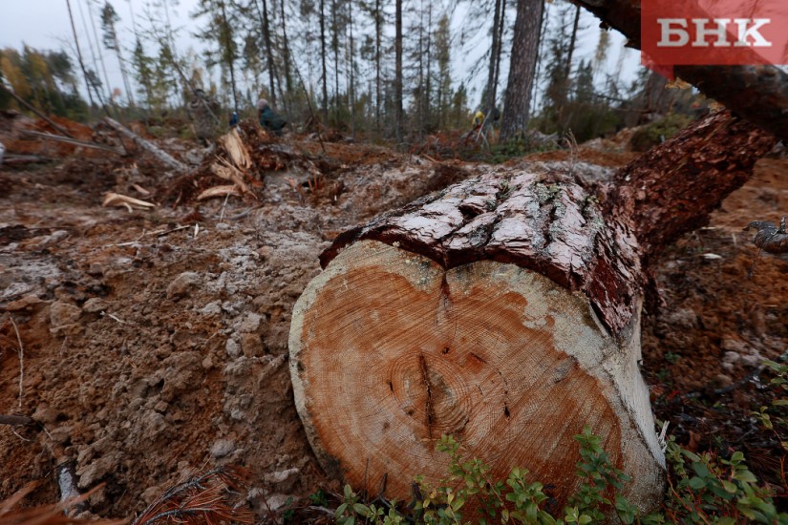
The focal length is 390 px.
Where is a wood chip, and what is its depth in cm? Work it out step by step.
Location: (125, 201)
Endpoints: (104, 199), (155, 206)
Span in pixels = √((155 - 104)² + (206 - 199)²) = 51 px
Actual span ≈ 25.0 cm
Distance from the camera = focal length · actual span / span in pixels = 390 · 25.0 / 51 = 191.2 cm
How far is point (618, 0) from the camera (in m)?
0.651
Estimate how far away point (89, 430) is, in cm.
92.2
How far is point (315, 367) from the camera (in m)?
0.900
